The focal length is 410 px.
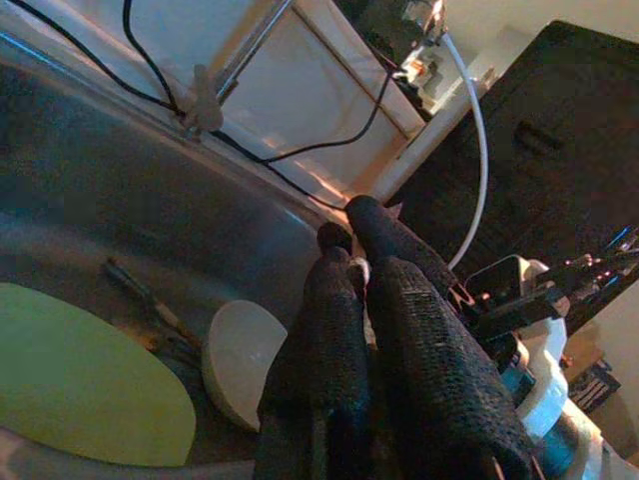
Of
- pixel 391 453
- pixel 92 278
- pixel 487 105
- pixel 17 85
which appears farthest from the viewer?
pixel 487 105

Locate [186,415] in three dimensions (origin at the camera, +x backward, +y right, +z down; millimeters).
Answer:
(-377, -129, 162)

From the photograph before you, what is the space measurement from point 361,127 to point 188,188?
0.324 m

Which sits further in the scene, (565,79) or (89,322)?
(565,79)

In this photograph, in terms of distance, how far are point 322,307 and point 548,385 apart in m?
0.121

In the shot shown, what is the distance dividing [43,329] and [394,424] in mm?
377

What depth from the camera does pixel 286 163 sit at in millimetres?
641

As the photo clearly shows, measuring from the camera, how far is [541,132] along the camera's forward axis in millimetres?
519

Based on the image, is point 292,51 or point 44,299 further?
point 292,51

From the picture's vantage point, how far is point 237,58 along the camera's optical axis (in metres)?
0.438

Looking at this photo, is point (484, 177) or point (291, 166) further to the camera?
point (291, 166)

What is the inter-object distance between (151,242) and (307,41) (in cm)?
32.9

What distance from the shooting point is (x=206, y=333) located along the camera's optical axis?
46.4 centimetres

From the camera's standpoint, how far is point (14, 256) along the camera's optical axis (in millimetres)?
380

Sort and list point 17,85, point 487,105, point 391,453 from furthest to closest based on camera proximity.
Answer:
point 487,105 → point 17,85 → point 391,453

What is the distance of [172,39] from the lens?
44.8cm

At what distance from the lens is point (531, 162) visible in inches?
20.40

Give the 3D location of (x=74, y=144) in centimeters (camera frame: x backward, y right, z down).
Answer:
(-38.7, -24.2, -9.4)

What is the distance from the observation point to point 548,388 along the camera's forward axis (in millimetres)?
149

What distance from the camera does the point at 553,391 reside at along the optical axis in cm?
14.9

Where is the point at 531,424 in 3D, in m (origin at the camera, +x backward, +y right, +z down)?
(-0.145, 0.075, 0.066)

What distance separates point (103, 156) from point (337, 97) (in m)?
0.347

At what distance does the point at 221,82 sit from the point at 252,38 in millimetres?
58
